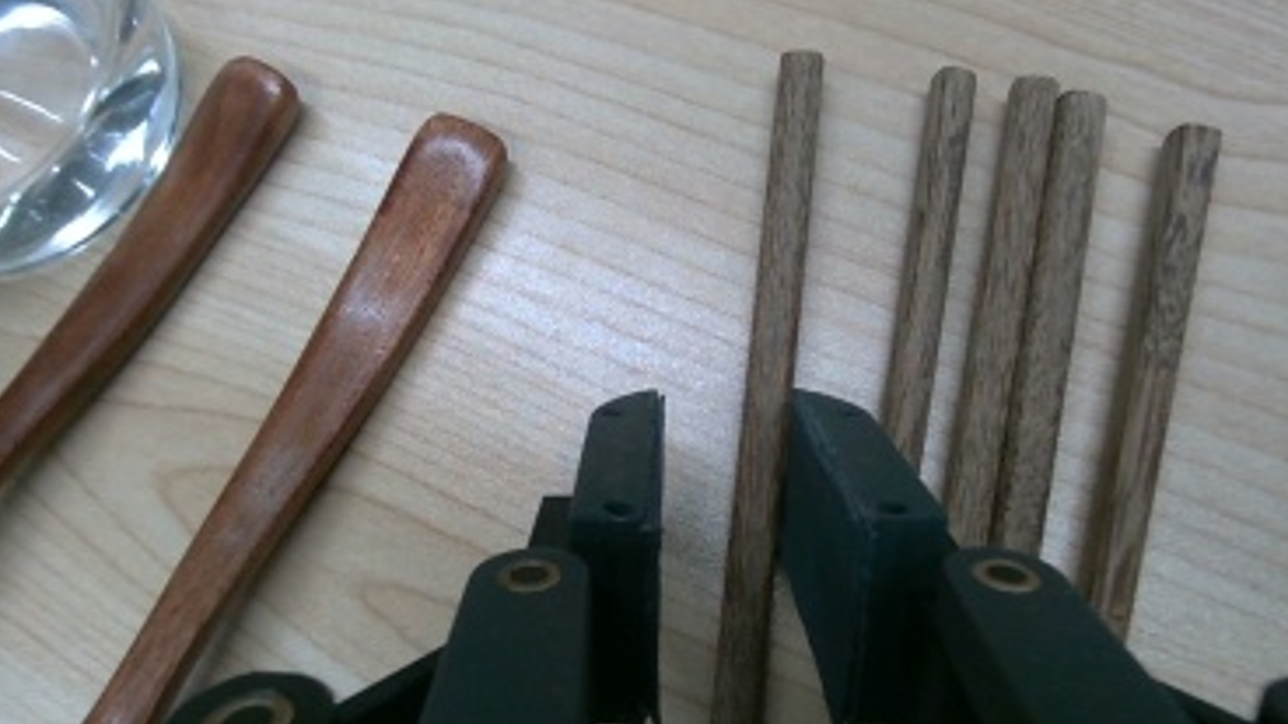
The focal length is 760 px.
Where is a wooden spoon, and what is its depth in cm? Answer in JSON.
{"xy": [236, 134], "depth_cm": 12.8}
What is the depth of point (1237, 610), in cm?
10.4
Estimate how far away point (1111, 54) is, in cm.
12.4
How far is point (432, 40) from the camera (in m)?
0.14
